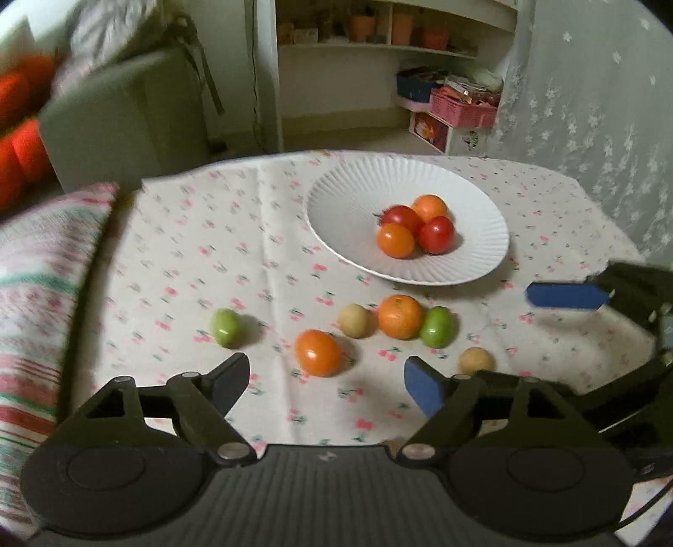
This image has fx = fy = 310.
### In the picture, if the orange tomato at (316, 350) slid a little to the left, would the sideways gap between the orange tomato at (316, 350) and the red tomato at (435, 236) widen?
Yes

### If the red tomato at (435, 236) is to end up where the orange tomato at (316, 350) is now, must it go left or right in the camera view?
Left

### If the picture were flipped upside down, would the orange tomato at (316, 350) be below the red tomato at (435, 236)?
No

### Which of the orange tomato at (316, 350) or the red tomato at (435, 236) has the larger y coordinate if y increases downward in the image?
The orange tomato

